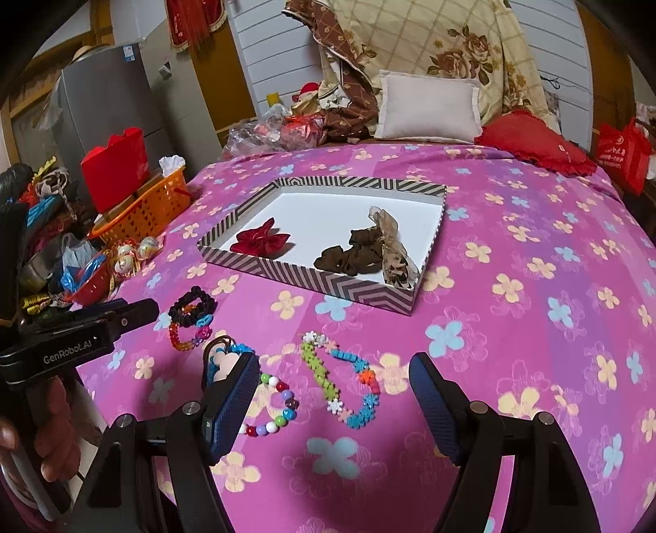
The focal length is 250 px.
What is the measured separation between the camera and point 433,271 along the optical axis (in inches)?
10.39

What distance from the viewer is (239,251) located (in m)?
0.321

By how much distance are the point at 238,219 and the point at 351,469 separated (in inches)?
15.93

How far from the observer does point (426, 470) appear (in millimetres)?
135

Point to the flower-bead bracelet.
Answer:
[342,383]

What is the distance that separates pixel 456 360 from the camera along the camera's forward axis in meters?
0.189

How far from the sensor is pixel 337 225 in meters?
0.361

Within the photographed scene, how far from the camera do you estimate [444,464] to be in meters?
0.134

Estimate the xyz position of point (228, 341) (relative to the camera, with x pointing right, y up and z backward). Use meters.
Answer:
(-0.106, -0.052, -0.244)

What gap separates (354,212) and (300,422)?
0.305 metres

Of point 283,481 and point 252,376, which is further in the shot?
point 283,481

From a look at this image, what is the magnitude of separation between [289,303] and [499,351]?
0.714 feet

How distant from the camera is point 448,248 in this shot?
0.285 metres

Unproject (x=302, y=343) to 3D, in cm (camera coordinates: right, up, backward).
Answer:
(-2.6, -4.9, -23.3)

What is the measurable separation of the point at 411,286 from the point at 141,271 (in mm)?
516

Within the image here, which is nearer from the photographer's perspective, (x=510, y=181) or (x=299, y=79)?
(x=510, y=181)

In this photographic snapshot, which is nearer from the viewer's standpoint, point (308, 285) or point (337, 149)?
point (308, 285)

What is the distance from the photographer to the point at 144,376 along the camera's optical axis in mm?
237

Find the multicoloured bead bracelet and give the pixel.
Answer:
(274, 409)
